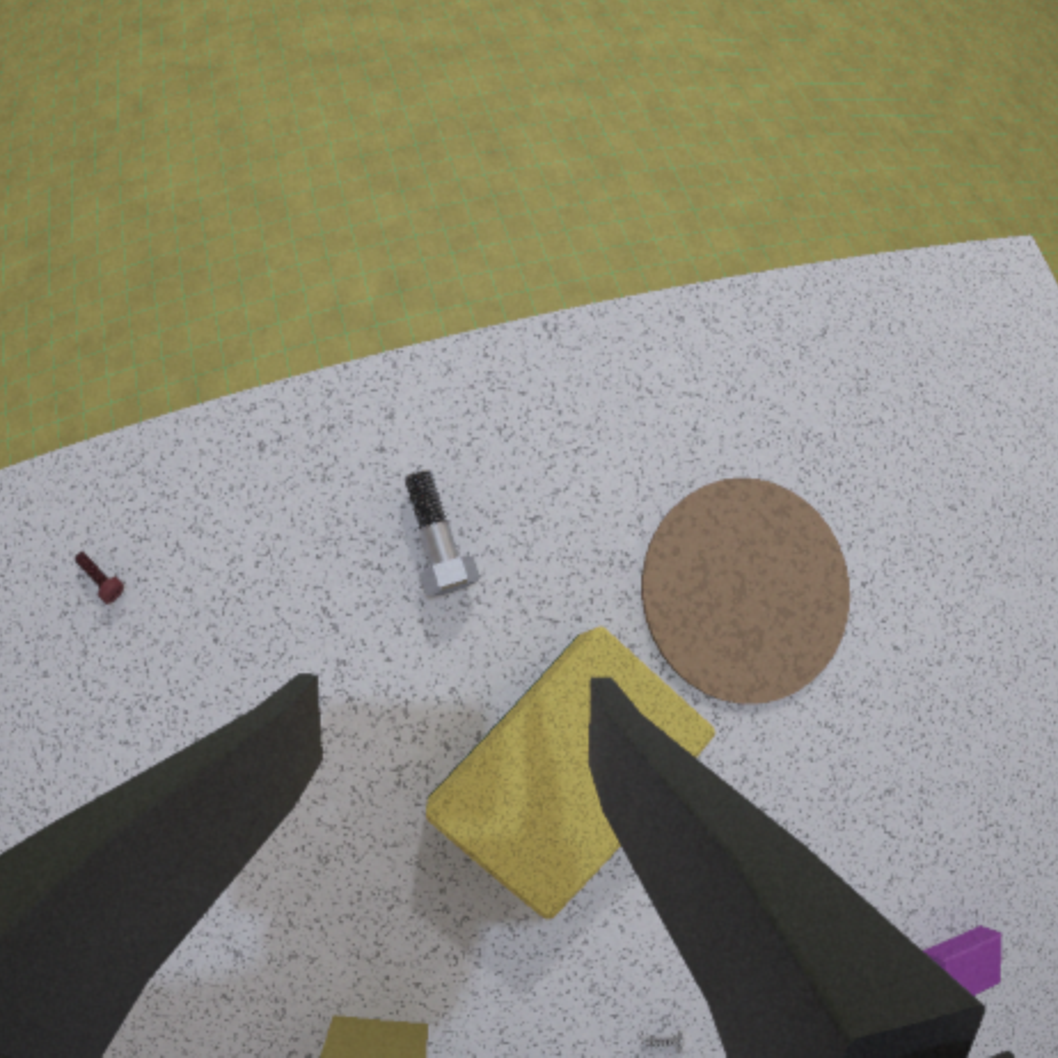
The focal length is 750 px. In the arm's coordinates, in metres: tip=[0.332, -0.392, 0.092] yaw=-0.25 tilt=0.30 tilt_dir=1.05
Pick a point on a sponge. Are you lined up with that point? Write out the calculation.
Sponge: at (546, 775)
Spot straight below the gripper: (447, 704)
Gap right in the image ~ 0.033 m
Gap up in the image ~ -0.023 m
Image right, in the arm's axes = (cos(yaw), sin(yaw)) = (cos(-0.25), sin(-0.25)) = (0.969, -0.247)
Image up, in the arm's axes = (-sin(yaw), cos(yaw)) = (0.247, 0.969)
Move = gap right * image right + gap up * image up = 0.033 * (0.969, -0.247) + (-0.023) * (0.247, 0.969) = (0.026, -0.030) m
Goal = tip + move = (0.332, -0.392) + (0.026, -0.030) = (0.358, -0.422) m
Length of the move = sqrt(0.026**2 + (-0.030)**2) = 0.040 m
Lined up (within 0.02 m)? 0.040 >= 0.02, so no
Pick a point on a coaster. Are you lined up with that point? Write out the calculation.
Coaster: at (745, 591)
Spot straight below the gripper: (447, 704)
Gap right in the image ~ 0.121 m
Gap up in the image ~ 0.043 m
Image right, in the arm's axes = (cos(yaw), sin(yaw)) = (cos(-0.25), sin(-0.25)) = (0.969, -0.247)
Image up, in the arm's axes = (-sin(yaw), cos(yaw)) = (0.247, 0.969)
Move = gap right * image right + gap up * image up = 0.121 * (0.969, -0.247) + 0.043 * (0.247, 0.969) = (0.128, 0.012) m
Goal = tip + move = (0.332, -0.392) + (0.128, 0.012) = (0.460, -0.380) m
Length of the move = sqrt(0.128**2 + 0.012**2) = 0.129 m
Lined up (within 0.02 m)? 0.129 >= 0.02, so no
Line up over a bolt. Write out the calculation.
Bolt: at (438, 539)
Spot straight below the gripper: (447, 704)
Gap right in the image ~ -0.003 m
Gap up in the image ~ 0.062 m
Image right, in the arm's axes = (cos(yaw), sin(yaw)) = (cos(-0.25), sin(-0.25)) = (0.969, -0.247)
Image up, in the arm's axes = (-sin(yaw), cos(yaw)) = (0.247, 0.969)
Move = gap right * image right + gap up * image up = -0.003 * (0.969, -0.247) + 0.062 * (0.247, 0.969) = (0.012, 0.061) m
Goal = tip + move = (0.332, -0.392) + (0.012, 0.061) = (0.344, -0.331) m
Length of the move = sqrt(0.012**2 + 0.061**2) = 0.062 m
Lined up already (within 0.02 m)? 0.062 >= 0.02, so no
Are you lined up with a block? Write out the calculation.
Block: at (972, 958)
Spot straight below the gripper: (447, 704)
Gap right in the image ~ 0.232 m
Gap up in the image ~ -0.133 m
Image right, in the arm's axes = (cos(yaw), sin(yaw)) = (cos(-0.25), sin(-0.25)) = (0.969, -0.247)
Image up, in the arm's axes = (-sin(yaw), cos(yaw)) = (0.247, 0.969)
Move = gap right * image right + gap up * image up = 0.232 * (0.969, -0.247) + (-0.133) * (0.247, 0.969) = (0.192, -0.186) m
Goal = tip + move = (0.332, -0.392) + (0.192, -0.186) = (0.524, -0.578) m
Length of the move = sqrt(0.192**2 + (-0.186)**2) = 0.267 m
Lined up (within 0.02 m)? 0.267 >= 0.02, so no
